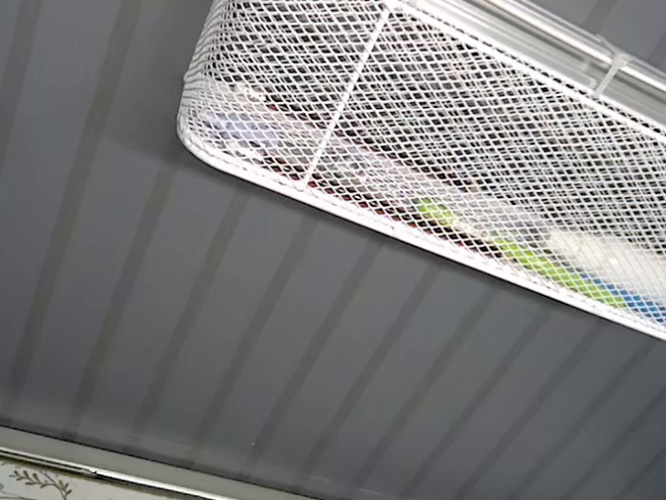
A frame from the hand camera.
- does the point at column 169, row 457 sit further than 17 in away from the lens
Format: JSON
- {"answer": true}
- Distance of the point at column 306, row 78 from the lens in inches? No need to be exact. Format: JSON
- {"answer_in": 13}
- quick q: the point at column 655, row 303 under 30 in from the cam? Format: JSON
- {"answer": true}
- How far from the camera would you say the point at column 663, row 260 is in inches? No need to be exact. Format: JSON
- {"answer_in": 16}
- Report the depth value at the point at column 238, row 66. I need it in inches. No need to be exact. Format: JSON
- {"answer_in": 13}
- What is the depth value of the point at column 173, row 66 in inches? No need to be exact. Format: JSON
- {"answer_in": 17}
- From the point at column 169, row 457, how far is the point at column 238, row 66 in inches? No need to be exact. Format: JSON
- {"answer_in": 17}
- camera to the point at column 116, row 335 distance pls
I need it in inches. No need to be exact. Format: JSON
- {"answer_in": 22}
